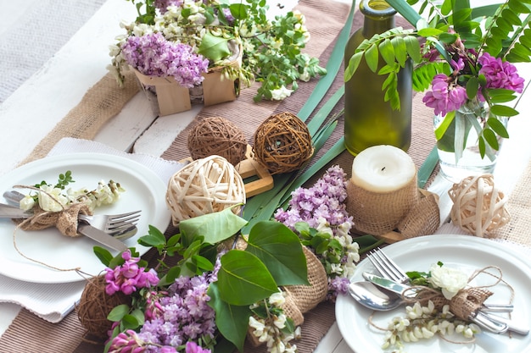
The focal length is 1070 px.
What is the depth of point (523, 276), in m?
1.20
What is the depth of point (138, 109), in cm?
151.9
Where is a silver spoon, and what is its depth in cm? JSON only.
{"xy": [394, 301], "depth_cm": 117.7}
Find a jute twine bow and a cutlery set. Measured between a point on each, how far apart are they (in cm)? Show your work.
Jute twine bow: at (461, 298), depth: about 115.0 cm
Cutlery set: at (399, 288), depth: about 117.8 cm
Difference in the image plane: about 6.3 cm
Depth difference = 117.8 - 115.0 = 2.8 cm
Total distance = sqrt(difference in the image plane^2 + depth difference^2) = sqrt(6.3^2 + 2.8^2) = 6.9 cm
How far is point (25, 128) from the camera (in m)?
1.50
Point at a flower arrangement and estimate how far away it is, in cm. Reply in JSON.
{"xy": [326, 226], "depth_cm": 122.3}
